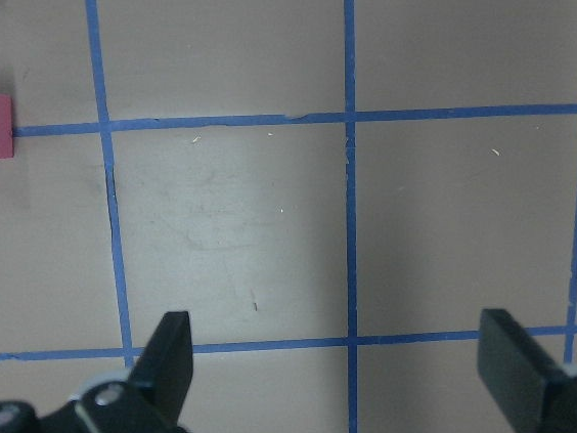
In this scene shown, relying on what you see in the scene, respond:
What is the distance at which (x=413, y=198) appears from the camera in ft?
1.599

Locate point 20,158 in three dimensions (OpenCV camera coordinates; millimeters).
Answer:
(-263, -57, 475)

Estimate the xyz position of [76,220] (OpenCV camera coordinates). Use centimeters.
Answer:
(-21.4, 0.4, 48.9)

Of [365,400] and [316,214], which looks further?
[365,400]

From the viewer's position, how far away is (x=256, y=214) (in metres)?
0.490

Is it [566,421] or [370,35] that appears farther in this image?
[370,35]

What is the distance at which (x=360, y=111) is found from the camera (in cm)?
46.8

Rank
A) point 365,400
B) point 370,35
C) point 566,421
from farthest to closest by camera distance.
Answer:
point 365,400, point 370,35, point 566,421

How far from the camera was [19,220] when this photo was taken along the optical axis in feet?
1.601

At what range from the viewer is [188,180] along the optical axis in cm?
48.1

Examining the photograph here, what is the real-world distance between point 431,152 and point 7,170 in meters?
0.421

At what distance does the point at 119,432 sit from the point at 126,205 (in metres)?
0.425

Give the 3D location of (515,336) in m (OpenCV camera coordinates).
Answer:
(0.058, 0.031, 0.123)

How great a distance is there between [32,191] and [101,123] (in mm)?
100

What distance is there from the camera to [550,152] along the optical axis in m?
0.479

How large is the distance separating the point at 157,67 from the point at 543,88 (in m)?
0.379

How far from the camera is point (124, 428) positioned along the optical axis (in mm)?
87

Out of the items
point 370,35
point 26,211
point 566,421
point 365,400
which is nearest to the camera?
point 566,421

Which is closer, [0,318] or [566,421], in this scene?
[566,421]

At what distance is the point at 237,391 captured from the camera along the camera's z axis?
532mm

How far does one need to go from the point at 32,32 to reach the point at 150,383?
1.479ft

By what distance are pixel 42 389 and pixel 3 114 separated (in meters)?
0.293

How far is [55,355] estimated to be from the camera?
1.705 feet
